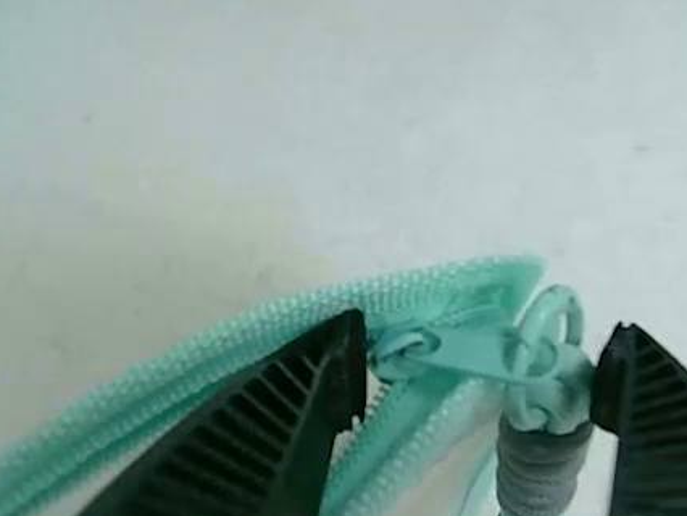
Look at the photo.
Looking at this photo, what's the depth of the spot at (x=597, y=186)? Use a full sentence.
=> The distance from the camera to the spot at (x=597, y=186) is 30.9 cm.
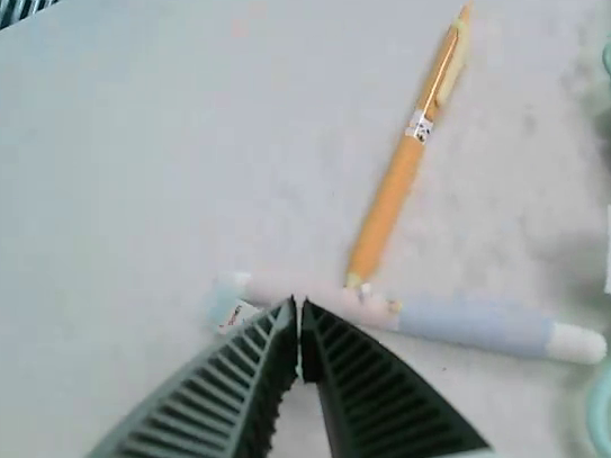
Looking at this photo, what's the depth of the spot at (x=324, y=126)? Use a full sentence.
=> The distance from the camera to the spot at (x=324, y=126) is 23.6 cm.
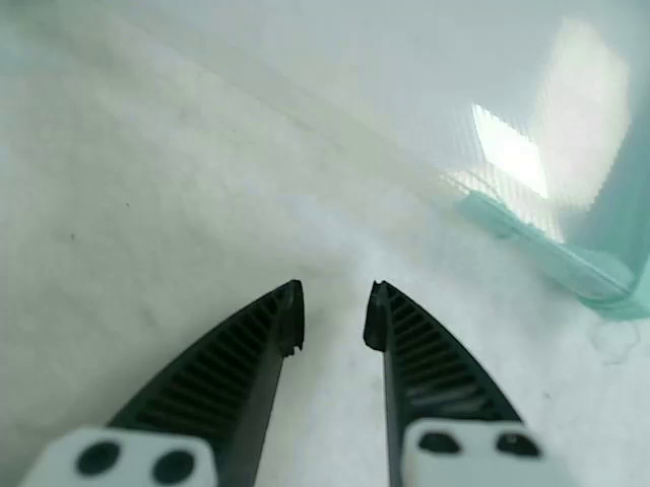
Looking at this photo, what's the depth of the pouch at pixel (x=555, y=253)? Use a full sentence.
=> The distance from the camera to the pouch at pixel (x=555, y=253) is 14.8 cm.
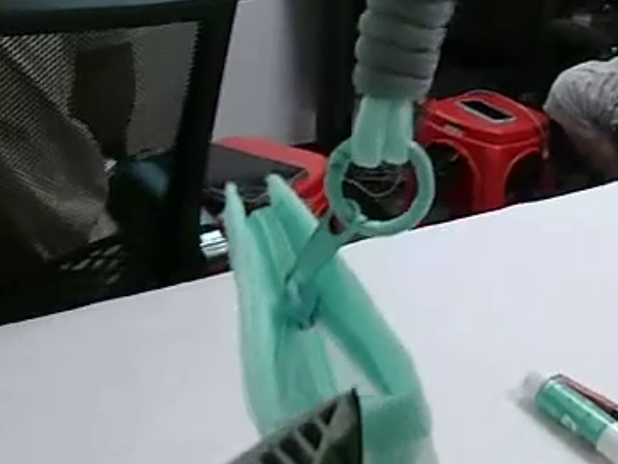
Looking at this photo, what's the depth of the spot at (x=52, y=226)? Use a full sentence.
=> The distance from the camera to the spot at (x=52, y=226) is 69.7 cm.
